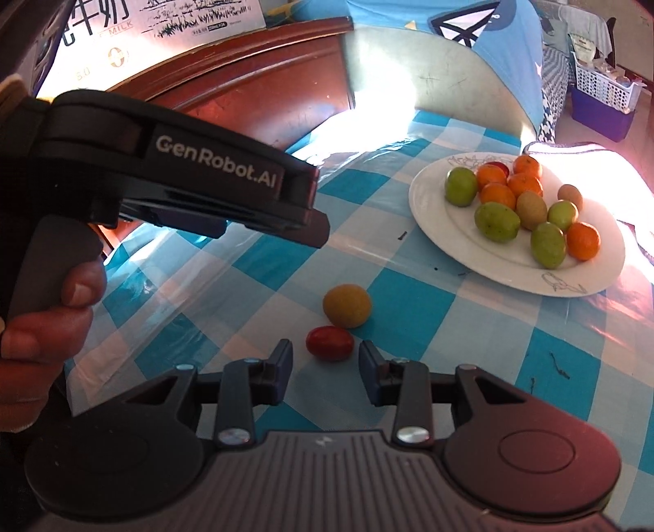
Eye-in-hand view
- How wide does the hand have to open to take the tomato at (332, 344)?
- 2.7 centimeters
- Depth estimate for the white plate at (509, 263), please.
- 17.9 centimeters
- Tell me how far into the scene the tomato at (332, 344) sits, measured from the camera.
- 16.4 centimeters
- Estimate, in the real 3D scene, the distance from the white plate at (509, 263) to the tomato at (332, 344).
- 13.2 centimeters
